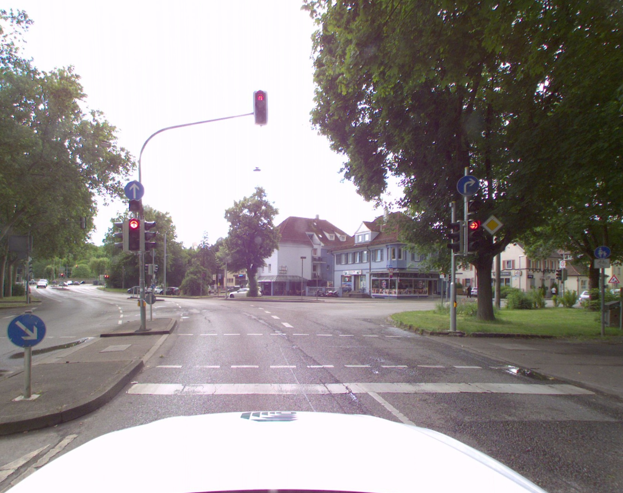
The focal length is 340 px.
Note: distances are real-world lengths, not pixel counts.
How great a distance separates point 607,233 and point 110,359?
29.8m

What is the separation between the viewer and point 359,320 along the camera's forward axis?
15.1m

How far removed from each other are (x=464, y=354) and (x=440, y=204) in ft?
28.0

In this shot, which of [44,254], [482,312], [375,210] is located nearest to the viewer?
[482,312]

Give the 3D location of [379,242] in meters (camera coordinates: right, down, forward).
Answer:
(8.62, -0.36, 47.24)

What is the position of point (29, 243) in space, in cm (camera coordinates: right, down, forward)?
(-2175, -35, 2363)

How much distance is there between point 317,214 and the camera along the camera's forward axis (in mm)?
68397

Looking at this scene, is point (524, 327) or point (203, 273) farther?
point (203, 273)

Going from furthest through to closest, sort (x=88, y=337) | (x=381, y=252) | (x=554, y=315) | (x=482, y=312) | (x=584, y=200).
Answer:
(x=381, y=252)
(x=554, y=315)
(x=482, y=312)
(x=584, y=200)
(x=88, y=337)

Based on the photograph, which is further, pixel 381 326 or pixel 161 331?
pixel 381 326

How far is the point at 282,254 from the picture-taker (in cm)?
5695

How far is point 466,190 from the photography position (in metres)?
10.9

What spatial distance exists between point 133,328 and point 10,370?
487 cm

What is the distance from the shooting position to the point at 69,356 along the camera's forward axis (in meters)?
6.47

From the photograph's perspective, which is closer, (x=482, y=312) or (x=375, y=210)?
(x=482, y=312)

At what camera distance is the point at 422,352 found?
8037mm

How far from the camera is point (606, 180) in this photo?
10.2 metres

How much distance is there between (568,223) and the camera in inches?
942

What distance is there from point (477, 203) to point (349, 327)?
24.4 feet

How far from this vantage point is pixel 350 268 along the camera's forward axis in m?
52.4

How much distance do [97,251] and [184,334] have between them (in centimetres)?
4984

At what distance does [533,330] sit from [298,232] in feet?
165

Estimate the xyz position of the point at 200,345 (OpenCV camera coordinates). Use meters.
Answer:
(-2.76, 2.39, 7.92)
